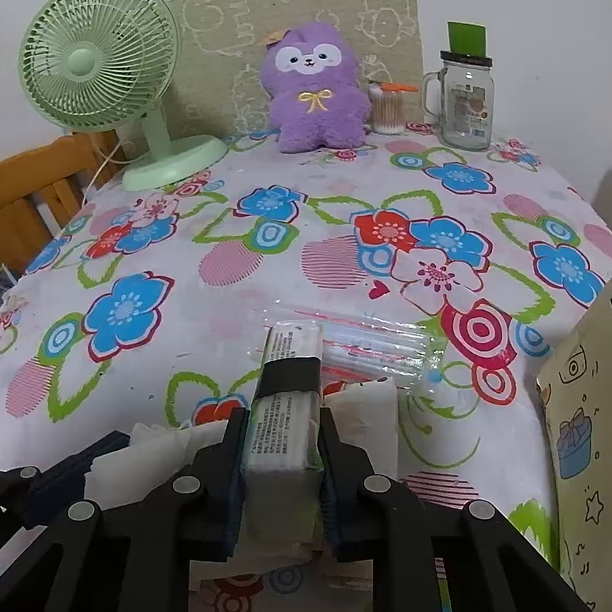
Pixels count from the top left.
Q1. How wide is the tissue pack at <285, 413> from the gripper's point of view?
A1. 20 mm.

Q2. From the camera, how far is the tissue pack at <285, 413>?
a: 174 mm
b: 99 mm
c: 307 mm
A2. b

